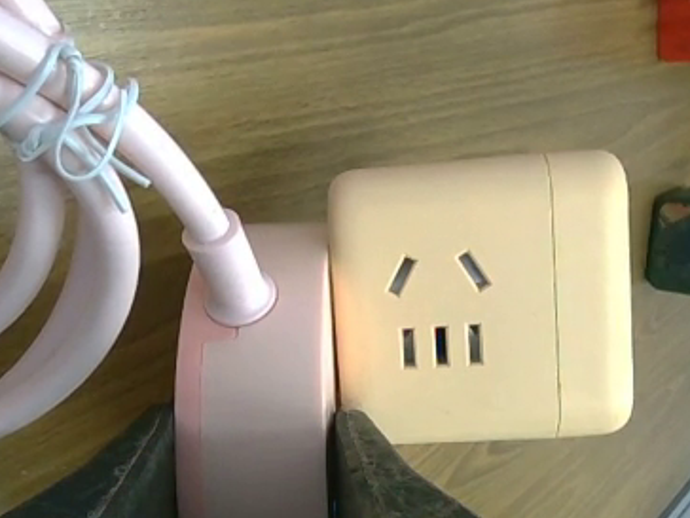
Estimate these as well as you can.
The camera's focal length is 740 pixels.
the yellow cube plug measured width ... 5.7 cm.
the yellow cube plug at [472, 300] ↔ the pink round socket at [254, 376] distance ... 4.5 cm.
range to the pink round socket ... 13.6 cm.
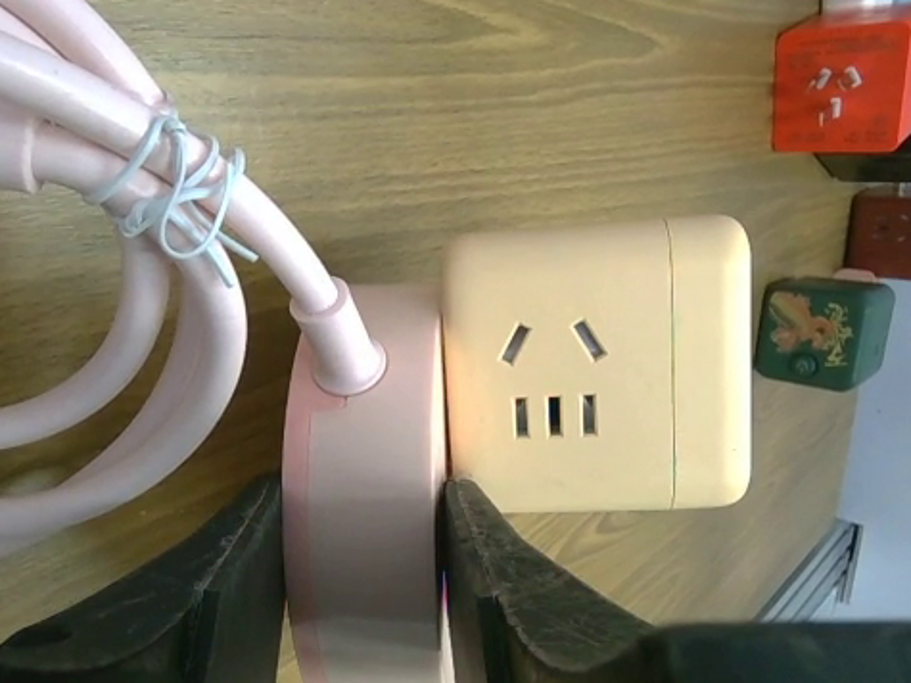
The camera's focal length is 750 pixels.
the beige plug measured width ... 5.8 cm.
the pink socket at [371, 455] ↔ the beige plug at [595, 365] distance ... 4.6 cm.
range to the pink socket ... 13.6 cm.
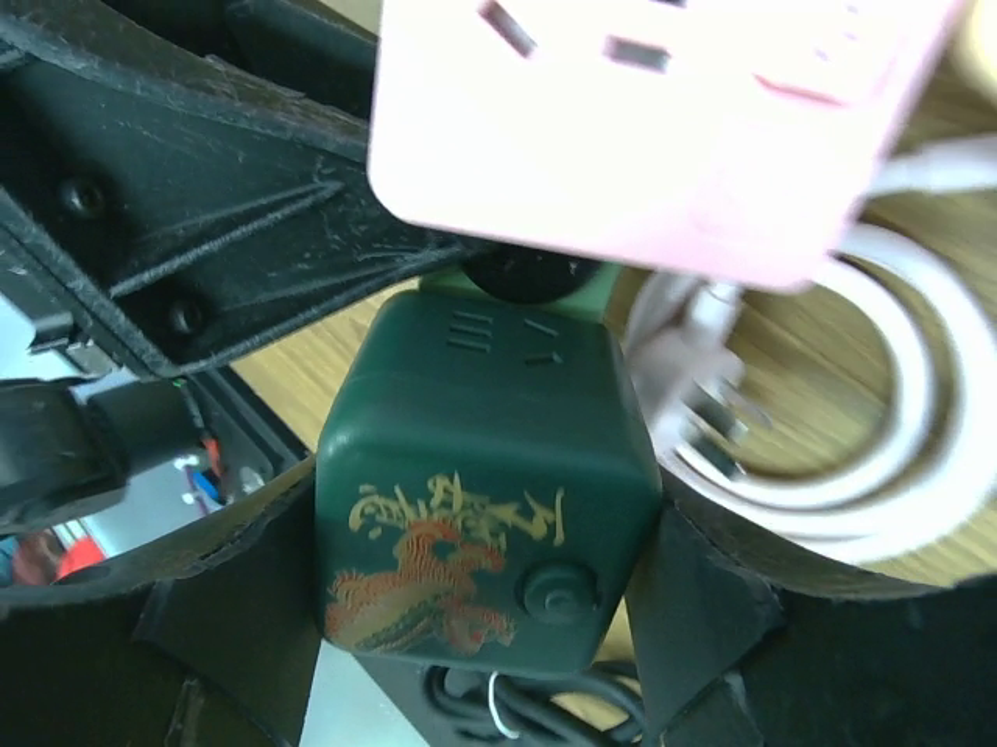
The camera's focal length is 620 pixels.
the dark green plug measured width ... 5.6 cm.
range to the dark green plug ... 9.6 cm.
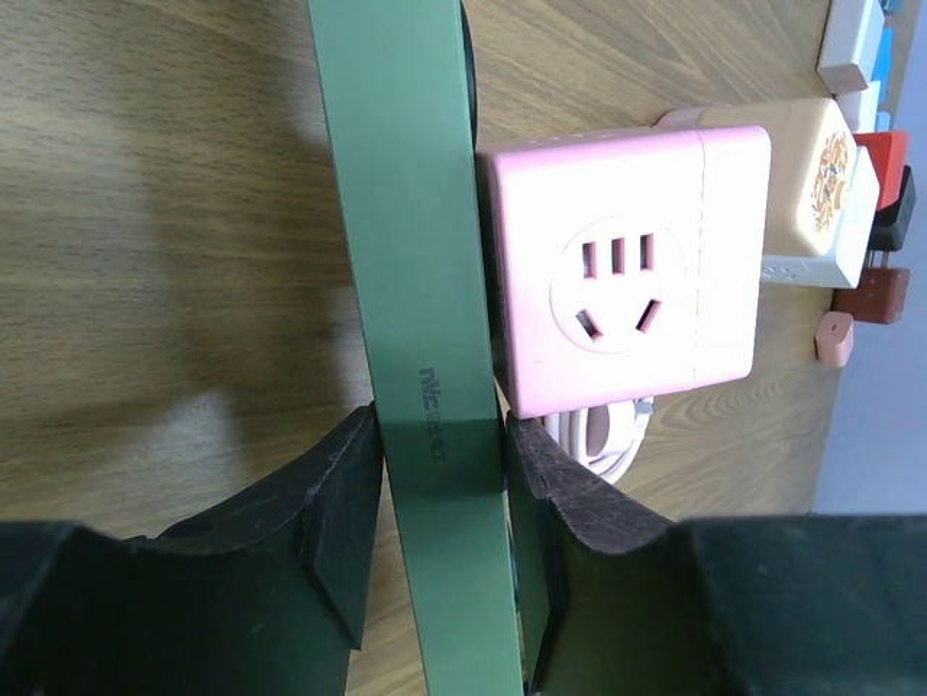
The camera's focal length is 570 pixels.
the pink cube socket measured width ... 5.8 cm.
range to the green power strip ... 12.5 cm.
